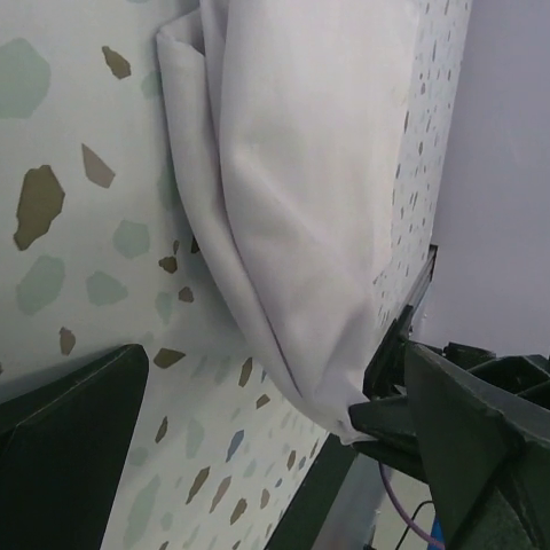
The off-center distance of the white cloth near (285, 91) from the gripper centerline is 5 mm right.
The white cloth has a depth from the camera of 151 mm.
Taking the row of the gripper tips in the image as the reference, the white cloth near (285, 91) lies above it.
